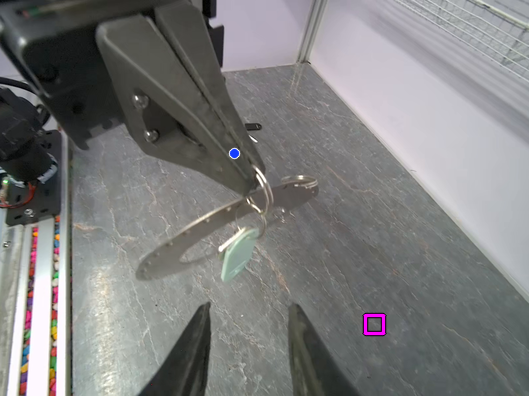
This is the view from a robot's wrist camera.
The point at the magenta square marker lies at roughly 0.366 m from the camera.
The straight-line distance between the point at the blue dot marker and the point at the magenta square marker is 0.384 m.
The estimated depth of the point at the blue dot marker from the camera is 0.093 m.
